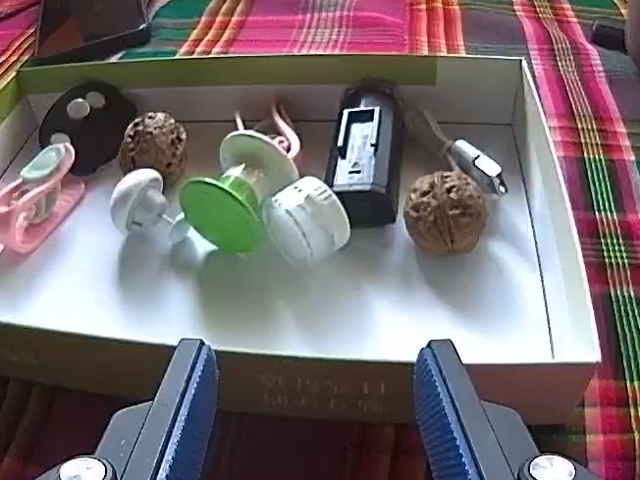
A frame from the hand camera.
Input: For someone standing in front of the camera and facing it, is the green suction cup to their right or left?
A) right B) left
Output: A)
Input: To make the green suction cup's bounding box enclose the black charger as well, do you extend it on the right or left side?
A) left B) right
Output: B)
